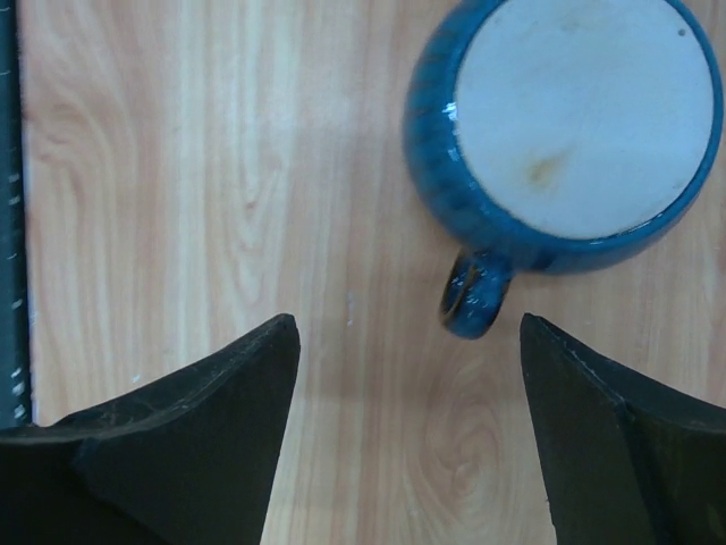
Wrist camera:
What's the forward offset of the mug near (x=565, y=114) from the fingertips along the tool axis? Use millimetres.
Answer: roughly 20 mm
Is the mug near (x=565, y=114) to your left, gripper-wise? (yes/no)
Answer: no
